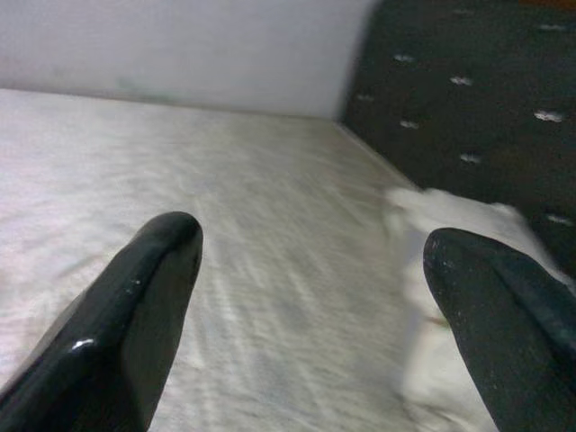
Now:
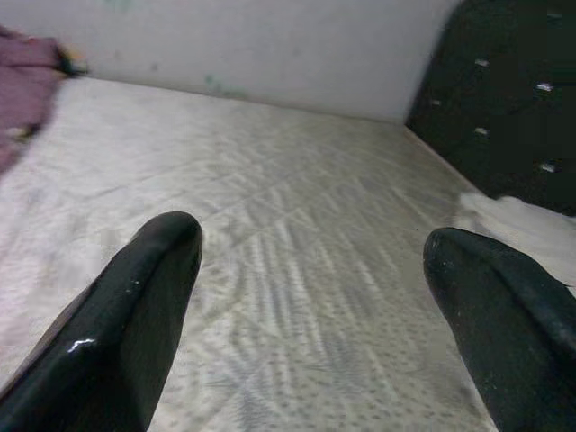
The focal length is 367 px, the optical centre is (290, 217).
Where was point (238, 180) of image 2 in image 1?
[159, 194]
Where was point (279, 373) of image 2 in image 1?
[204, 412]
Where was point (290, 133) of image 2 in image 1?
[216, 137]
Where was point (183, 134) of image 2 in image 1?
[94, 147]
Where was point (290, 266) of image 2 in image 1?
[215, 286]
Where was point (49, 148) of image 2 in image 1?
out of view
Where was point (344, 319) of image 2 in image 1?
[275, 338]
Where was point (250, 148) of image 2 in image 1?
[172, 157]
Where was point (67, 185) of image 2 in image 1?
out of view
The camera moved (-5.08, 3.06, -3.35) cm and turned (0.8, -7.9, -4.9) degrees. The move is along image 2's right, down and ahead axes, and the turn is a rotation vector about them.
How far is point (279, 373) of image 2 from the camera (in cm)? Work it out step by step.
In image 1: (204, 412)
Lens distortion: small
With the camera's turn undone = (204, 412) rotated by (-0.8, 7.9, 4.9) degrees = (239, 408)
Parallax in x = 239 − 279 = -40 px
Pixels from centre = 239 − 290 = -51 px
Depth = (focal length × move right − pixels from centre × move ahead) / parallax = (367 × (-5.08) − (-51) × (-3.35)) / (-40) = (-1864.36 − 170.85) / (-40) = -2035.21 / (-40) = 50.9 cm
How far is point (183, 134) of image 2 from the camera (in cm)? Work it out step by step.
In image 1: (94, 147)
Lens distortion: small
With the camera's turn undone = (94, 147) rotated by (-0.8, 7.9, 4.9) degrees = (161, 143)
Parallax in x = 161 − 183 = -22 px
Pixels from centre = 161 − 290 = -129 px
Depth = (focal length × move right − pixels from centre × move ahead) / parallax = (367 × (-5.08) − (-129) × (-3.35)) / (-22) = (-1864.36 − 432.15) / (-22) = -2296.51 / (-22) = 104.4 cm
